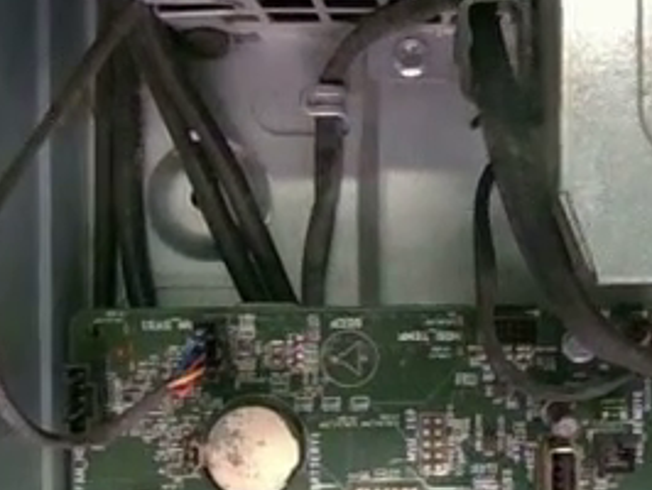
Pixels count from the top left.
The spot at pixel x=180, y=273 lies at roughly 9.3 inches from the camera.
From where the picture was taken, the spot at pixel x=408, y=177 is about 9.0 inches away.
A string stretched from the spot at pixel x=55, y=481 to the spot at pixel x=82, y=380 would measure 0.9 inches.
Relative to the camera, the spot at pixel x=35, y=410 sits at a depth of 8.3 inches.
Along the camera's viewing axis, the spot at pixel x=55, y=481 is 8.5 inches out.
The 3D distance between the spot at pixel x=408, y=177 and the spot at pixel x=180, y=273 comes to 2.3 inches.
